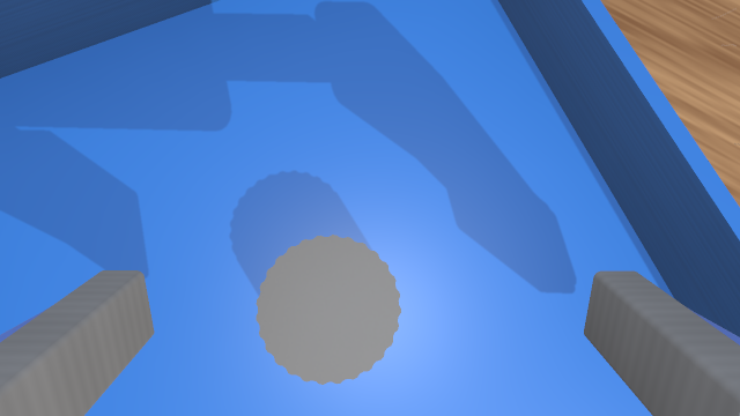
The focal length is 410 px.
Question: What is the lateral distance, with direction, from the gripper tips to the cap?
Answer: Left by 1.0 cm

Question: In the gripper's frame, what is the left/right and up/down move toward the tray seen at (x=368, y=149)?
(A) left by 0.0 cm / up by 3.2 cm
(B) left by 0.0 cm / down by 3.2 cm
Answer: A

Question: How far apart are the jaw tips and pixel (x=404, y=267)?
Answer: 2.2 cm

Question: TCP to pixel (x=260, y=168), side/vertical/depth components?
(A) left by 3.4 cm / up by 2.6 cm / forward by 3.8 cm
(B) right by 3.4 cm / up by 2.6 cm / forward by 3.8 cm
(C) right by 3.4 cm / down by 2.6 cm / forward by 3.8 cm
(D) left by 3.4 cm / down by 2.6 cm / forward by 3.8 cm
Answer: A

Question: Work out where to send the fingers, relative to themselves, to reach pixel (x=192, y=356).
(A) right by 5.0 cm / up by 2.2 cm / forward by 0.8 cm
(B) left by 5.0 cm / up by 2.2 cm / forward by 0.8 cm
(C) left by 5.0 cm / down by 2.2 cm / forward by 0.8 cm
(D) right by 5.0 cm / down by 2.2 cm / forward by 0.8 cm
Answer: C

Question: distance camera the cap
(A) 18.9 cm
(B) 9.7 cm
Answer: B

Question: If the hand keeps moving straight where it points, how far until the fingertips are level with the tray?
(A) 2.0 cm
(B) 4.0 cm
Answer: B

